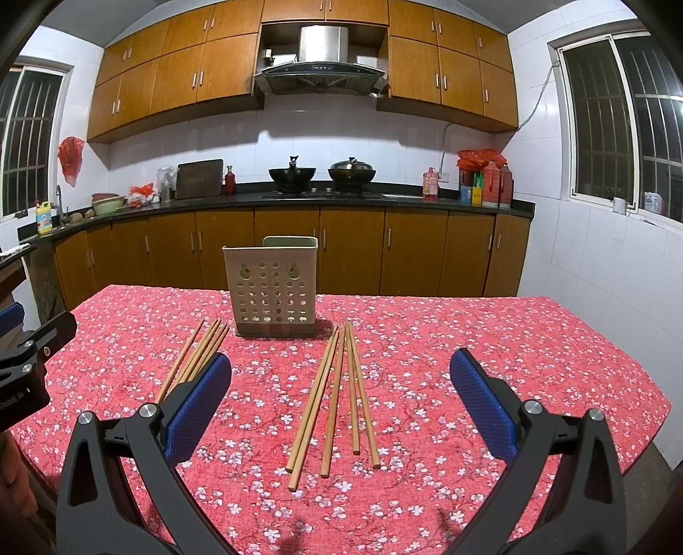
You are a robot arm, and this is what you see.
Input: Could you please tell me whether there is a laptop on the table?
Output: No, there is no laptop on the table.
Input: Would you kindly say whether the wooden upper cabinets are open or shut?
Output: The wooden upper cabinets are shut.
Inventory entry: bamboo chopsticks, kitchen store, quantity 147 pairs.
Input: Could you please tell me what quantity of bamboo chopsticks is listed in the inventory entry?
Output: The inventory entry lists 147 pairs of bamboo chopsticks.
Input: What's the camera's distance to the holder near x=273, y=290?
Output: 0.368 metres
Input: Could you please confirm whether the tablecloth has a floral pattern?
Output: Yes, the tablecloth has a floral pattern.
